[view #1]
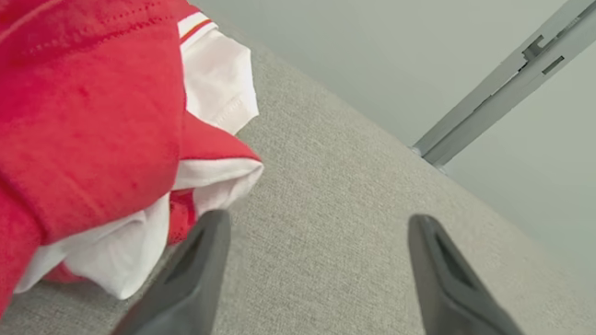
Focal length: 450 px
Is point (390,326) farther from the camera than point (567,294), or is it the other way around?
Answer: point (567,294)
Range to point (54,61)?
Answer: about 12.8 cm
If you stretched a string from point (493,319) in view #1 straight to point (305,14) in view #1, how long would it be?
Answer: about 65.9 cm
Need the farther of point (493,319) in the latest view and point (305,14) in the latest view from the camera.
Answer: point (305,14) in the latest view
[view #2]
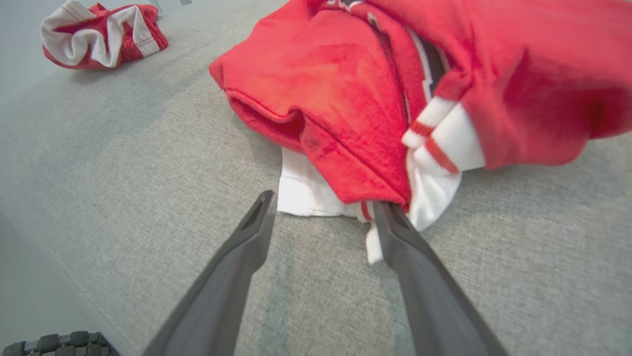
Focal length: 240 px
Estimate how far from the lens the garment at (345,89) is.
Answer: about 10.0 cm
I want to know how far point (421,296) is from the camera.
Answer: about 6.4 cm
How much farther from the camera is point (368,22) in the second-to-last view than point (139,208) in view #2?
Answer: 51.9 cm
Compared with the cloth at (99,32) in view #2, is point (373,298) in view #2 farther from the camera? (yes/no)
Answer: no
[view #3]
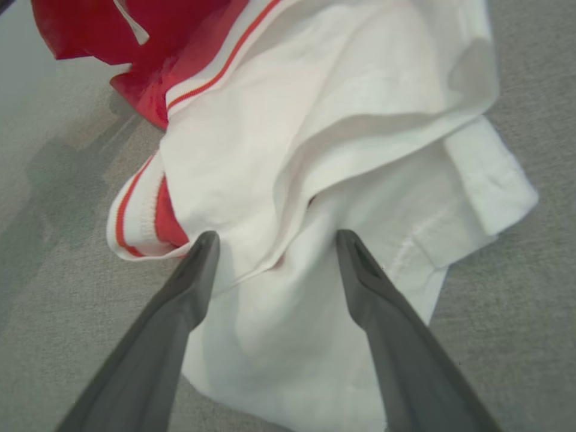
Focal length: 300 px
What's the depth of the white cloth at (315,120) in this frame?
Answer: about 9.2 cm
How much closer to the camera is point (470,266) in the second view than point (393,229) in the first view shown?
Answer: 21.6 cm
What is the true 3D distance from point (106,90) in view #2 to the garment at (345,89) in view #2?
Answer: about 29.8 cm
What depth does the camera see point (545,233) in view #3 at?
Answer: about 11.2 cm
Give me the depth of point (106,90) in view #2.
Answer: about 26.1 cm
